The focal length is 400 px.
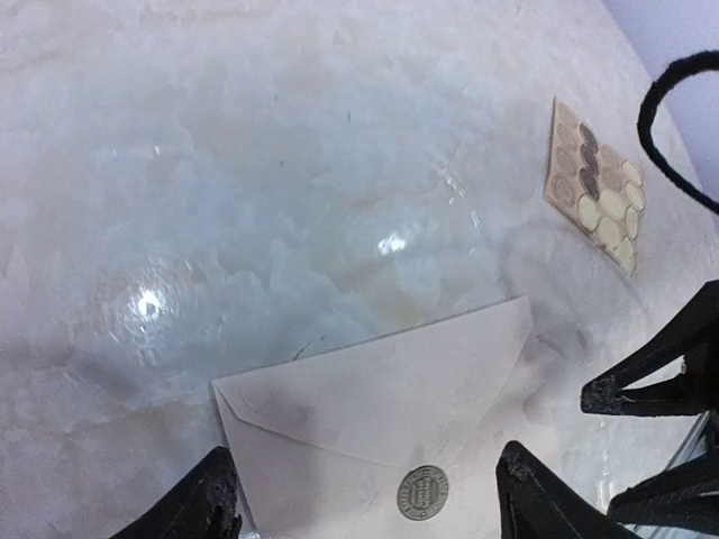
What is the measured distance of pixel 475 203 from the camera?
206 millimetres

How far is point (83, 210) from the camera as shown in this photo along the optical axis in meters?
0.13

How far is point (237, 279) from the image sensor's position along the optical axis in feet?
0.49

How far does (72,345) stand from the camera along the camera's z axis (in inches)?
4.62

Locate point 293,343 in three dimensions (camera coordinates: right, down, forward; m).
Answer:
(-0.026, 0.028, 0.151)

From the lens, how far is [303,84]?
0.601ft

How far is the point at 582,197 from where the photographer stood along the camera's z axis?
9.87 inches

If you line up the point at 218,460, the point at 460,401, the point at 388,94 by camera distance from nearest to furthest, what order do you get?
the point at 218,460 < the point at 460,401 < the point at 388,94

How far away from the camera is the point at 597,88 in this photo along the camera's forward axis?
0.32 m

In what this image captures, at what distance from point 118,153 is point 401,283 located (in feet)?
0.45

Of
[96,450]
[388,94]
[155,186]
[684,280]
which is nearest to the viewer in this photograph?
[96,450]

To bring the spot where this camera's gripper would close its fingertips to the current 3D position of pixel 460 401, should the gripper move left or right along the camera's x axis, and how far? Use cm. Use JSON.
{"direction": "right", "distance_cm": 4.4}

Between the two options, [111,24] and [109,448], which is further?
[111,24]

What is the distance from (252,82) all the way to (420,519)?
0.711ft

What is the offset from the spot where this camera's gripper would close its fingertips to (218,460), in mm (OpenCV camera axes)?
(-36, -4, -9)

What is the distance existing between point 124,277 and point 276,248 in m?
0.06

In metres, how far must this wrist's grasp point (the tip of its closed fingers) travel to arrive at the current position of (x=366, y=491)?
0.07

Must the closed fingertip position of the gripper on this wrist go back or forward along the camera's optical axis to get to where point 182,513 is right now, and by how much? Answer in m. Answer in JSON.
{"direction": "back", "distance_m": 0.031}

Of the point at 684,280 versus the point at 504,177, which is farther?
the point at 684,280

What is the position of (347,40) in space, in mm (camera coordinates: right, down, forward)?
(-8, -132, 203)

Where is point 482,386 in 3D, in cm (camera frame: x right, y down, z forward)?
(5.8, 5.6, 17.9)

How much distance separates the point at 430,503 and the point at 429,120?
0.20 meters

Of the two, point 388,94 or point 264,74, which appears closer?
point 264,74

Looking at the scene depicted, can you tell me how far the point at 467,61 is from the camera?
24.1 centimetres

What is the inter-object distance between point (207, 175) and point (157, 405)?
0.09 m

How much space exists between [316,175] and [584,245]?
0.608 ft

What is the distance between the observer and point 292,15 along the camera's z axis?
19.3cm
